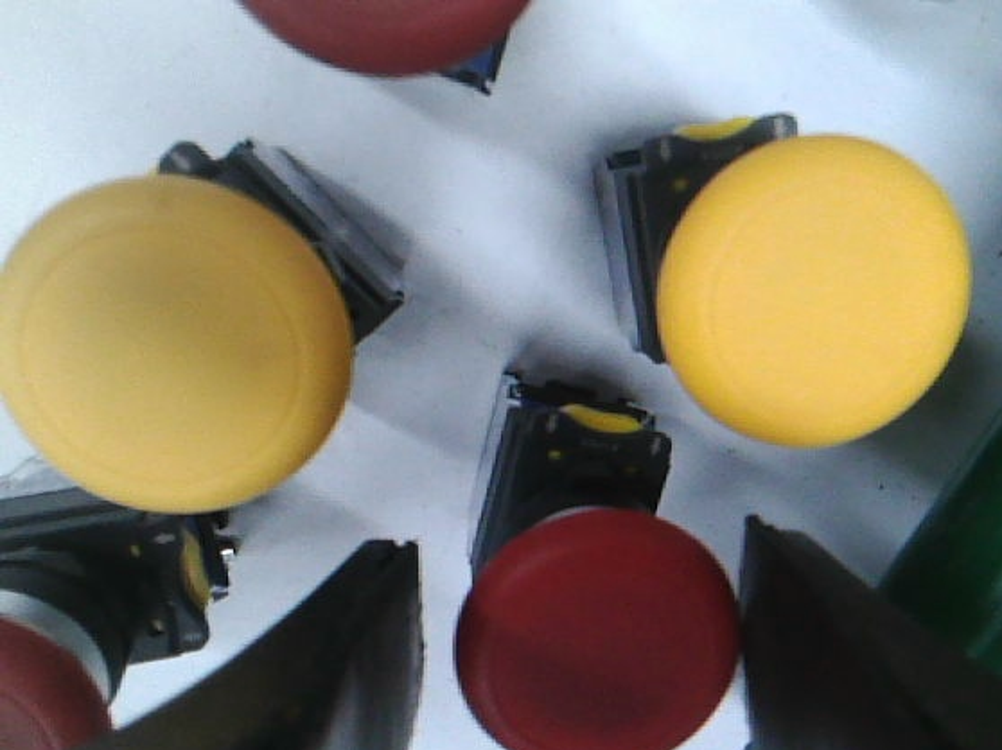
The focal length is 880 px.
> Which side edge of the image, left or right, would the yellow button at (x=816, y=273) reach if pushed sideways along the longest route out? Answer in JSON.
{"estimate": "left"}
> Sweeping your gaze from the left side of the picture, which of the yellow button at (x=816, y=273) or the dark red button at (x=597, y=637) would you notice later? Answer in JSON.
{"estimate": "the yellow button"}
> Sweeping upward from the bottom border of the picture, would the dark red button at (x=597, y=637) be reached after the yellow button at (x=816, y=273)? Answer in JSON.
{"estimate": "no"}
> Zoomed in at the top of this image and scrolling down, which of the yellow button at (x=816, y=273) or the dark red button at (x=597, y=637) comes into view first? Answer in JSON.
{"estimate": "the yellow button"}
